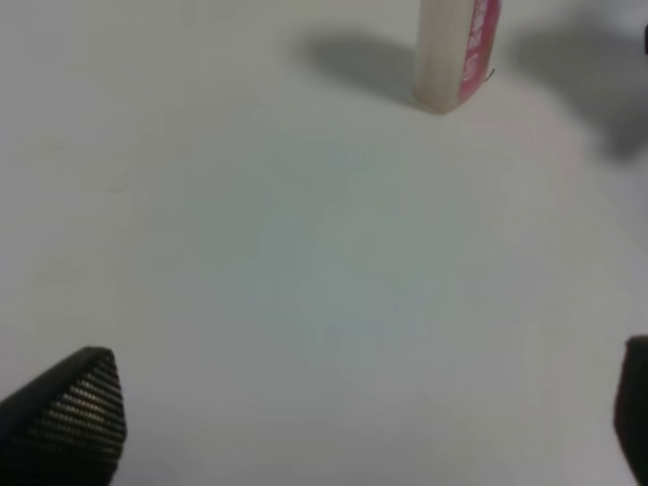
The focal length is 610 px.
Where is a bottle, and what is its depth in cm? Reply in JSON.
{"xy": [458, 29], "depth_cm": 41.0}
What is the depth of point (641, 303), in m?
0.357
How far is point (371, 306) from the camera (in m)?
0.365
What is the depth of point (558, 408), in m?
0.319
